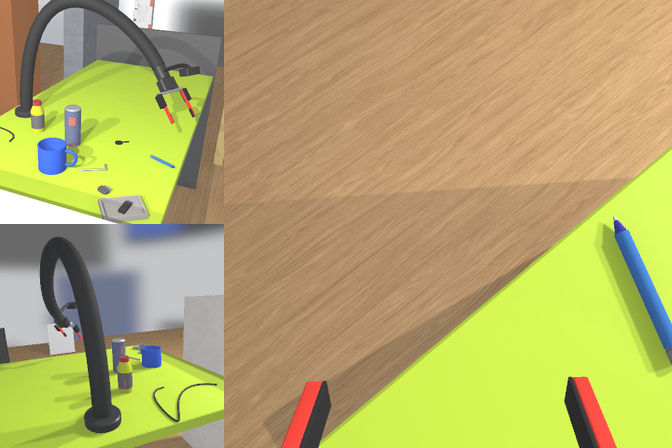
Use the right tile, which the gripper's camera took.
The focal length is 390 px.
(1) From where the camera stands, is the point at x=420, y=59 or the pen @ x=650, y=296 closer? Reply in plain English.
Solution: Should be the pen @ x=650, y=296.
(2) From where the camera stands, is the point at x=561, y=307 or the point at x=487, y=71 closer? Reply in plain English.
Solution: Should be the point at x=561, y=307.
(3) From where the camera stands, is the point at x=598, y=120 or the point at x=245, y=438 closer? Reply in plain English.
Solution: Should be the point at x=245, y=438.
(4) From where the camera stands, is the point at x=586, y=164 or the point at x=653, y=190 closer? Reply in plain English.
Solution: Should be the point at x=653, y=190.
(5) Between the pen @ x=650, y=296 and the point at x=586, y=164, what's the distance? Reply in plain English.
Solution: Roughly 95.9 cm.
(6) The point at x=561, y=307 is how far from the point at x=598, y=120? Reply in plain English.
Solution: roughly 106.8 cm
